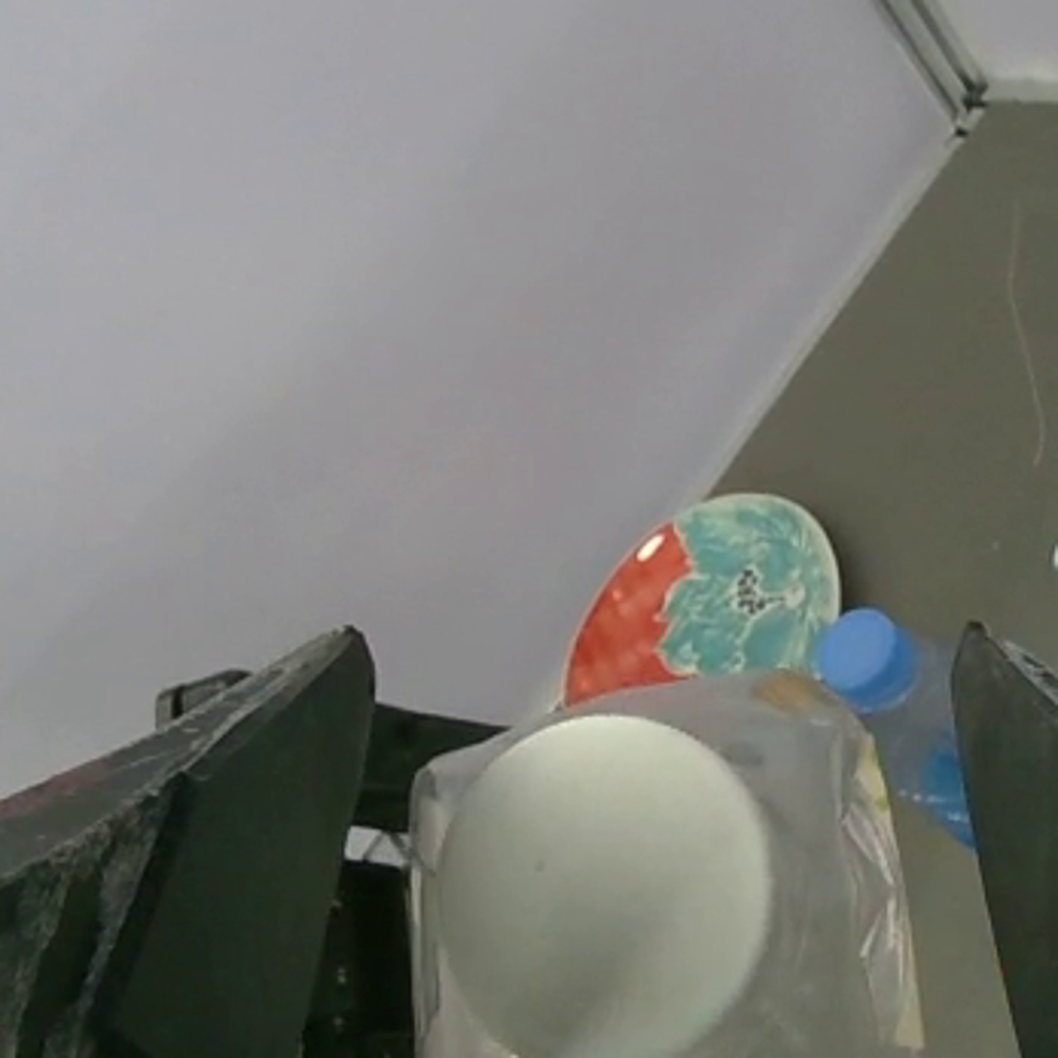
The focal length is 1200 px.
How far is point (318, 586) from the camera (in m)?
0.804
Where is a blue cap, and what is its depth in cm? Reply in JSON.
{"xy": [864, 657], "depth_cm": 42.3}
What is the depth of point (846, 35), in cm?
91.7
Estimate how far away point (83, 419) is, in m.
0.693
